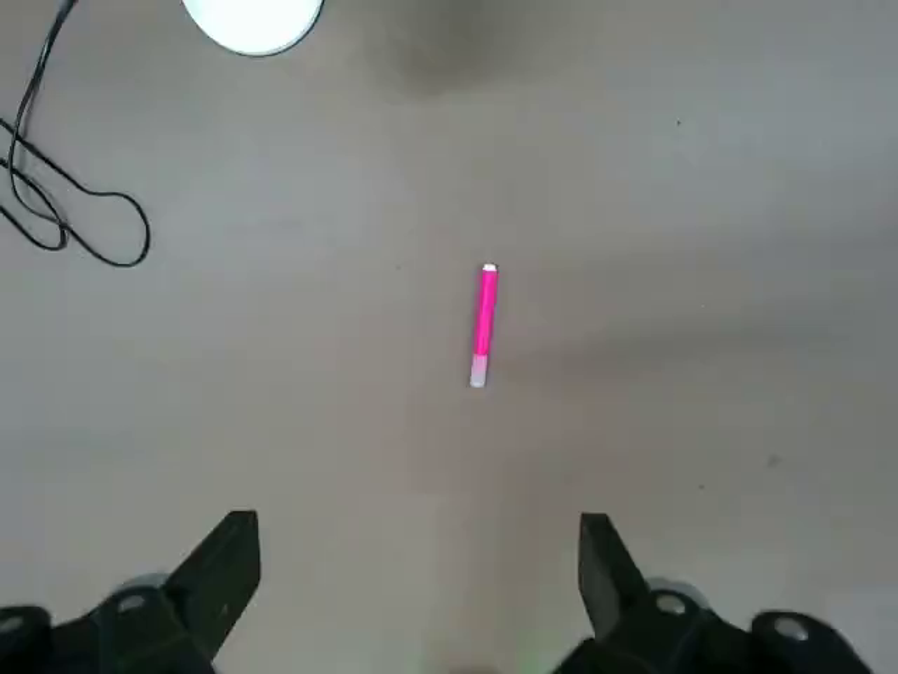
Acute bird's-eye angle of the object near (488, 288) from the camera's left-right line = 84 degrees
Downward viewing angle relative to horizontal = 79 degrees
